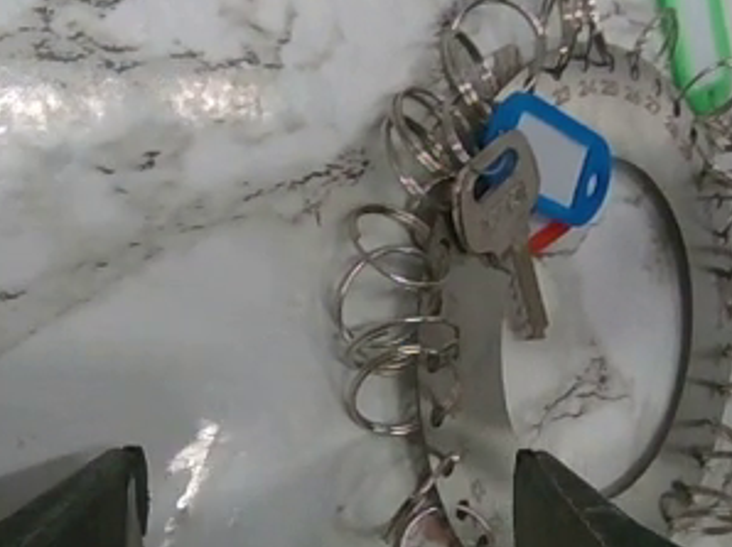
Range to the spot at (1, 354) (inches)? Round it. Say it as you would aloud.
Six inches.

Report the point-to-point distance between the spot at (286, 244) and the spot at (60, 172). Give it in inches. Round it. Say it as you would aloud.
Two inches.

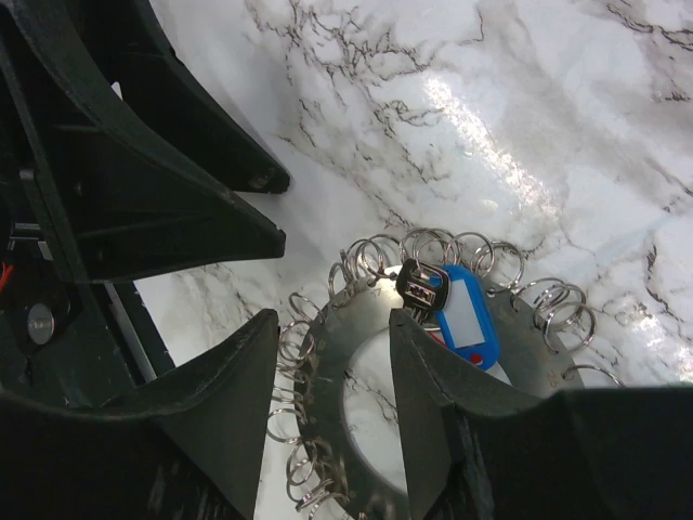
Range to the spot at (573, 180) (inches)? Round it. Say it as you would aloud.
Seven inches.

Report the point-to-point distance between the spot at (64, 246) and the spot at (638, 382). Give it in inches. Round it. Say it as you would aloud.
Nine inches.

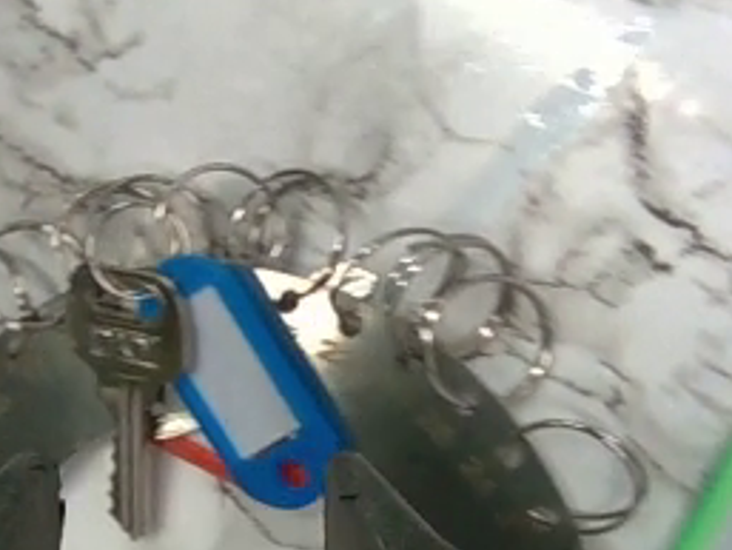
Range to the spot at (121, 146) (inches)? Round it. Say it as you would aloud.
Eight inches.

Report the point-to-point distance between the spot at (121, 146) and the spot at (548, 451). Give it in inches. Round it. Say it as you would aloud.
Four inches.

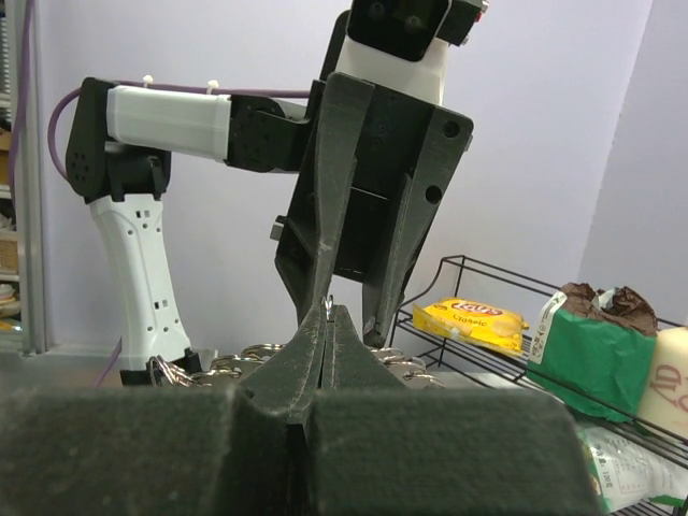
Range to the spot at (455, 312) (inches)? Round it. Say it as you would aloud.
Twenty-eight inches.

Report the point-to-point distance between the spot at (653, 156) and the spot at (563, 366). Give it in inches. Round it. Say it as you would aloud.
Nineteen inches.

